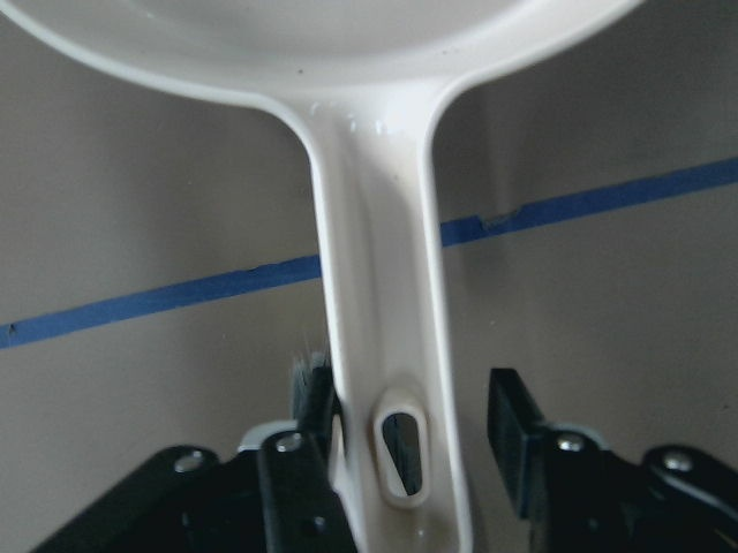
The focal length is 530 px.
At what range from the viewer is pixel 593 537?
8.1 cm

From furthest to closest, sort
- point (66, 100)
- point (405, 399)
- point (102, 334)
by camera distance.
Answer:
point (102, 334), point (66, 100), point (405, 399)

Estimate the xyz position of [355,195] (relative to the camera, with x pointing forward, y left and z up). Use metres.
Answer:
(0.158, 0.005, 0.024)

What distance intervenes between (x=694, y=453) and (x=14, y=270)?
22.9cm

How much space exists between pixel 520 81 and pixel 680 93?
0.203 ft

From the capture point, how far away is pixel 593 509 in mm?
87

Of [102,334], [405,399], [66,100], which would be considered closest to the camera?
[405,399]

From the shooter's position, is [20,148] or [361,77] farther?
[20,148]

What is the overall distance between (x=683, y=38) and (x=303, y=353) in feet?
0.617

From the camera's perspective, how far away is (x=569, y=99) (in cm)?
20.0

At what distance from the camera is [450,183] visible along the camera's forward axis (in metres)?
0.206

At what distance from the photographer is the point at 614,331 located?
0.222 meters

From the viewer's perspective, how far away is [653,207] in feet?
0.692

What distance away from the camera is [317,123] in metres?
0.159

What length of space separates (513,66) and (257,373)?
0.149 meters

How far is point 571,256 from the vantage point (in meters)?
0.214

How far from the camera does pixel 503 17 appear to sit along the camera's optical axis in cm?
17.4

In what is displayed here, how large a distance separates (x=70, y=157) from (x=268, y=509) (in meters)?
0.166

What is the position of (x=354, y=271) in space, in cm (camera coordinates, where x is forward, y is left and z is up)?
(15.5, 0.6, 0.1)

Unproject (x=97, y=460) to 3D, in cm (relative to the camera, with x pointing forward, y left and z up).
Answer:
(22.6, 11.7, -7.9)

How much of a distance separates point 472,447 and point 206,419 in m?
0.114
